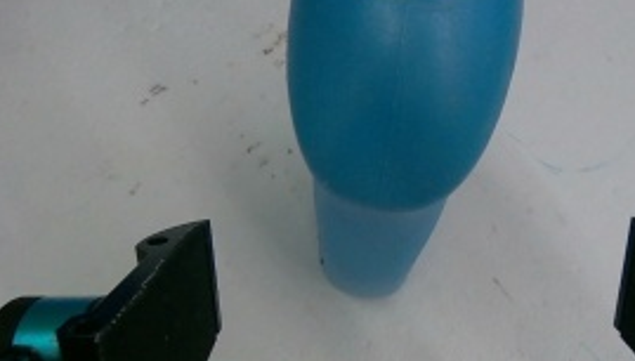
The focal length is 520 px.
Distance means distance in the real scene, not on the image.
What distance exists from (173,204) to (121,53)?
0.099 meters

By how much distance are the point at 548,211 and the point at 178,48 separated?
22.5 cm

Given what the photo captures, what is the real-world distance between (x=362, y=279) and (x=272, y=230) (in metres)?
0.062

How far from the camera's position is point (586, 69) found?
29.0 cm

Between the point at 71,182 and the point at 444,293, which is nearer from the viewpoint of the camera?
the point at 444,293

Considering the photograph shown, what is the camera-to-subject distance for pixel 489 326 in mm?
241

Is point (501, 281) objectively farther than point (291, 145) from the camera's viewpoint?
No

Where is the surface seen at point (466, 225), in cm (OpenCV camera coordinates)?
(7.7, 2.3, 26.0)

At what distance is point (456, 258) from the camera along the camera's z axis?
9.99 inches

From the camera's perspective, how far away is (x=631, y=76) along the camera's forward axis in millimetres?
287

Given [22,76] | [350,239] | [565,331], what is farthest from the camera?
[22,76]

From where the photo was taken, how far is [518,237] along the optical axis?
256 millimetres

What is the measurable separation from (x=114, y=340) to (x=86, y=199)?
0.228 meters

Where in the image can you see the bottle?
[400,112]

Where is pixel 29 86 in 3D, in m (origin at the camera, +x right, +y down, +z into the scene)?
(-0.159, -0.052, 0.303)

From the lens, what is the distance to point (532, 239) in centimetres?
25.5

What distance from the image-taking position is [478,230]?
259mm

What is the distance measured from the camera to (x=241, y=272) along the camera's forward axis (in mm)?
257
